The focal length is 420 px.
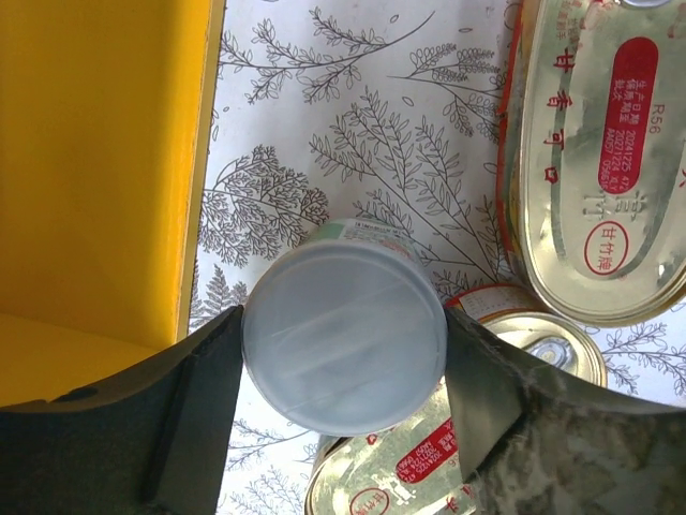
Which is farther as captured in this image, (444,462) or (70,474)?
(444,462)

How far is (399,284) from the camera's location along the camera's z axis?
0.390 feet

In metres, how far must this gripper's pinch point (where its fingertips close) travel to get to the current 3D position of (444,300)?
0.071

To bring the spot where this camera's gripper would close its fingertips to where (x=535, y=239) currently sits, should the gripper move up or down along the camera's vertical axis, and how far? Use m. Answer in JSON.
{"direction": "up", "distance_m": 0.027}

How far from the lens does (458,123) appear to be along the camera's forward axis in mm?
183

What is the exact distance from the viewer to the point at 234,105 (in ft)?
0.621

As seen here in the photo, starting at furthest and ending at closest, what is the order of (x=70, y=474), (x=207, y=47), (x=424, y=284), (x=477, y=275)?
1. (x=477, y=275)
2. (x=207, y=47)
3. (x=424, y=284)
4. (x=70, y=474)

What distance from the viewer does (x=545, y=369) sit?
8.8 centimetres

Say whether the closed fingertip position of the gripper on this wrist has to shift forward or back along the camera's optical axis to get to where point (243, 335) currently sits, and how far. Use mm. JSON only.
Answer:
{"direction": "back", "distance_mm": 19}

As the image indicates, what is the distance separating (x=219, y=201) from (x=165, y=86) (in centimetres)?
5.4

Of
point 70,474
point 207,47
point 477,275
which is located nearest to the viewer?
point 70,474

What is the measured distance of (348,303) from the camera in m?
0.121

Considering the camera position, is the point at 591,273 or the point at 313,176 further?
the point at 313,176

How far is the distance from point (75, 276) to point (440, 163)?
0.187 meters

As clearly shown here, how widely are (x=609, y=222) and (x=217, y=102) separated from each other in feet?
0.555

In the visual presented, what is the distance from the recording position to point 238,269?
207 millimetres

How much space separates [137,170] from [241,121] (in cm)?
5.3

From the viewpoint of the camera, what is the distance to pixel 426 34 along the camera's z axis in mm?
176

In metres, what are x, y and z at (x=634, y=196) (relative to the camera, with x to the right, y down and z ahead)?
(0.101, -0.023, 0.146)

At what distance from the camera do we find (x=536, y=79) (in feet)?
0.463

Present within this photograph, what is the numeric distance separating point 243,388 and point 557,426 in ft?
0.616

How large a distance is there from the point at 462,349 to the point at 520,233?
62mm

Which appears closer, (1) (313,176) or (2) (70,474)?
(2) (70,474)

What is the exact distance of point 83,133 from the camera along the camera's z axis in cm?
19.1

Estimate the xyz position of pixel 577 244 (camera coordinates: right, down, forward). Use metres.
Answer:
(0.084, -0.007, 0.152)

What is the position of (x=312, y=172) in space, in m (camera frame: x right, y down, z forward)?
(-0.016, -0.041, 0.193)

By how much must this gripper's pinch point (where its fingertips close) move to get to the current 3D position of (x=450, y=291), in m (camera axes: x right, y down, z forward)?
(0.050, -0.005, 0.052)
